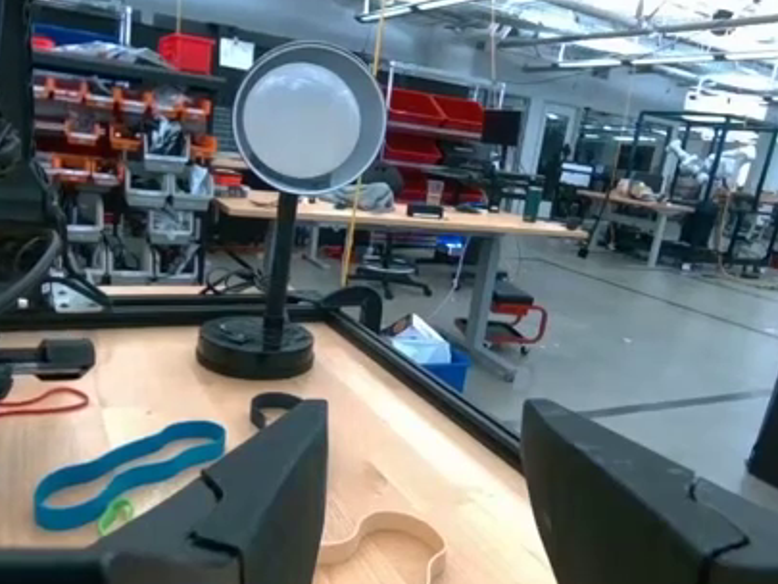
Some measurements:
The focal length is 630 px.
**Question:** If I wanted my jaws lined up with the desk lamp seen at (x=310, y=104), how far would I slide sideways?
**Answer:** left: 0.05m

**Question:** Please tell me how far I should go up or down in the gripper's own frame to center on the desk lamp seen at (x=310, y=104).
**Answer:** up: 0.04m

